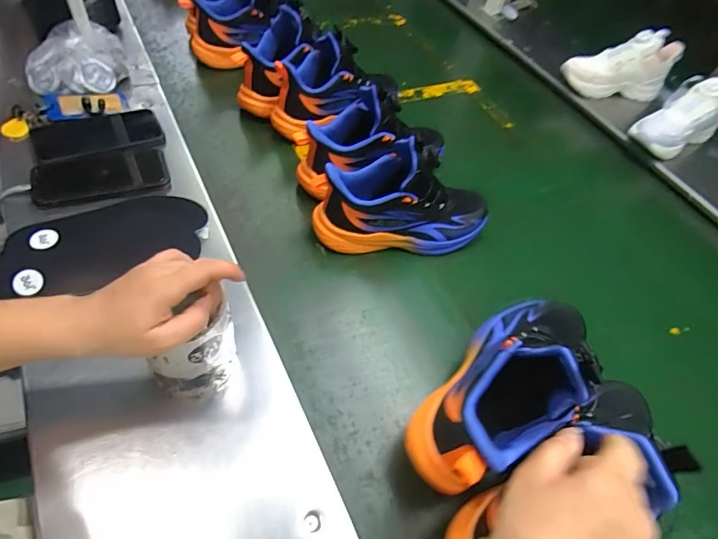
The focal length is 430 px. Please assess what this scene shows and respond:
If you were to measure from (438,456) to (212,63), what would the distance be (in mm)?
796

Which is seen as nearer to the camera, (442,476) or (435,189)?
(442,476)

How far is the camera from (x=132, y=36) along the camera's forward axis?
0.837 m

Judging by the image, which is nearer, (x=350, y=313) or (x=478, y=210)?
(x=350, y=313)

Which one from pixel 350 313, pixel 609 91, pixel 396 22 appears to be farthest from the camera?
pixel 396 22

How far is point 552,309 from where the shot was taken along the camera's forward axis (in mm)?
488

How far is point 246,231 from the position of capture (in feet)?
2.013

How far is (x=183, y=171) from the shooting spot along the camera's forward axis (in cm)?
62.9

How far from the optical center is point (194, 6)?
77.1 cm

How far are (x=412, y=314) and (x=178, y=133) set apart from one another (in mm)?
470

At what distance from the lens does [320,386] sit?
0.489m

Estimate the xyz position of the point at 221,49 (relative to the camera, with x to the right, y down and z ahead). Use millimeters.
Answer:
(-260, -414, 819)

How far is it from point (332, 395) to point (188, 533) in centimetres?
29.5

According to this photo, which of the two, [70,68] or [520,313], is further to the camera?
[70,68]

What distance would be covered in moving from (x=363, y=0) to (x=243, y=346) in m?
1.055

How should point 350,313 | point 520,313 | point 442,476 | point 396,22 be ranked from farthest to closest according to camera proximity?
point 396,22 → point 350,313 → point 520,313 → point 442,476

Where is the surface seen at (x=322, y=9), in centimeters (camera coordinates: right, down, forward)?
(-10.1, -71.7, 119.8)

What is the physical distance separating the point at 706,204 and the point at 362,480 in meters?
0.817

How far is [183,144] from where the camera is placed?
26.72 inches

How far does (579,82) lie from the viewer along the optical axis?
36.73 inches

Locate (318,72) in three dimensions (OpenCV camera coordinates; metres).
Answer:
(-0.070, -0.347, 0.764)

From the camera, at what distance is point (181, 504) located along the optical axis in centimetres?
57.1

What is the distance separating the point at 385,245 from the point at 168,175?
1.043ft
